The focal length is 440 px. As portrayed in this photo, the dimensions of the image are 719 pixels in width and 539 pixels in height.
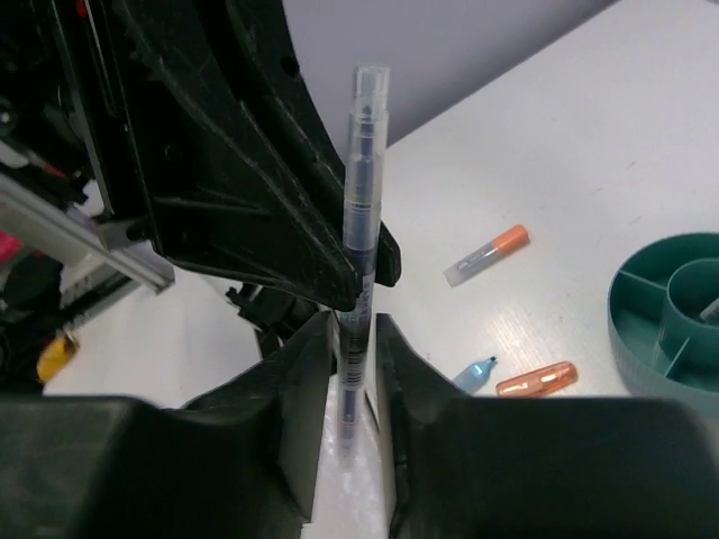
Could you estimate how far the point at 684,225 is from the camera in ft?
1.612

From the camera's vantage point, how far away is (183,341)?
0.744 m

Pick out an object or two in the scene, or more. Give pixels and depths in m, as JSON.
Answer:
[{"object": "teal bowl", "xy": [629, 326], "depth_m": 0.443}]

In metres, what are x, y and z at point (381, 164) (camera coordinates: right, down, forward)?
(0.003, -0.026, 0.114)

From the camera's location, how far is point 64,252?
1050 mm

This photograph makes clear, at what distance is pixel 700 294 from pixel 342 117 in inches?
23.14

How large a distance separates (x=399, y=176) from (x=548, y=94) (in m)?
0.264

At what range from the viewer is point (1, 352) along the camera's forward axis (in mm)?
2289

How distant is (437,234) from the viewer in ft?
2.086

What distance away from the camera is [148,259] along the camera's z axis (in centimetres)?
81.3

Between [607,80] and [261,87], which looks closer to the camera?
[261,87]

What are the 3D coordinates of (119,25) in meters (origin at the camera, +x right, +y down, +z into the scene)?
(-0.074, -0.072, 0.129)

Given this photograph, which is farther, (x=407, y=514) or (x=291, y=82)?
(x=291, y=82)

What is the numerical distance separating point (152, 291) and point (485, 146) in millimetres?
672

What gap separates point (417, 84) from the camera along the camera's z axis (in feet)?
2.527

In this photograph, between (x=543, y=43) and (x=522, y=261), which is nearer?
(x=522, y=261)

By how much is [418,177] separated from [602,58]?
0.336 metres

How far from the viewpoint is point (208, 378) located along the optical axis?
0.678m
